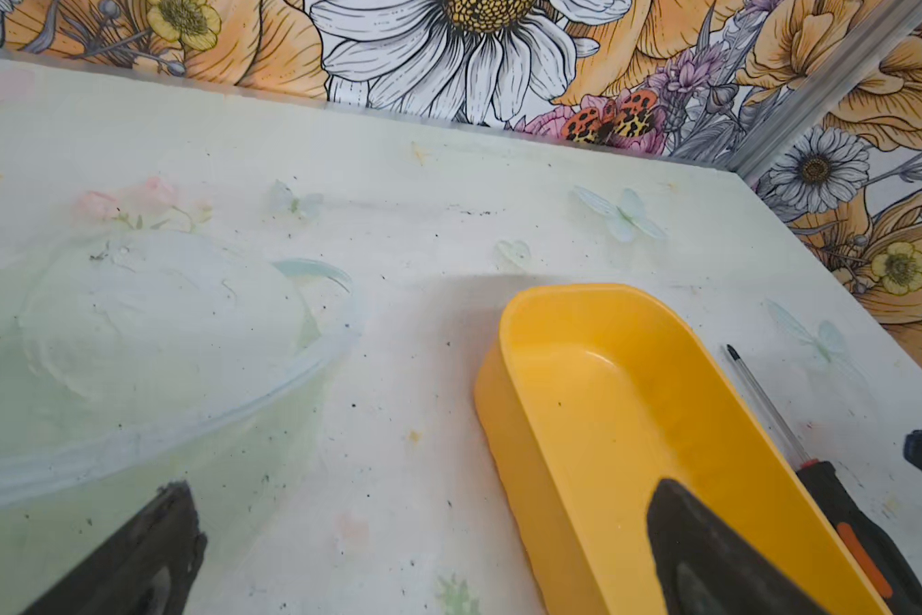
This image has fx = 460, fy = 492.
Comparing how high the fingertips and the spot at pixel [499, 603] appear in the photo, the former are higher.
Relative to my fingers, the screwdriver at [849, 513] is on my right.
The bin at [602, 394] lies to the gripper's right.
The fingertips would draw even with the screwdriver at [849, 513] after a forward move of 15.0 centimetres.
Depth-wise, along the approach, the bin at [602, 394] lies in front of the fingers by 19.1 centimetres.
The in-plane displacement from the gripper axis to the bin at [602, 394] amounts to 12.6 centimetres right and 14.8 centimetres down.
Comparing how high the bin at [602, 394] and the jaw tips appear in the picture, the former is higher.
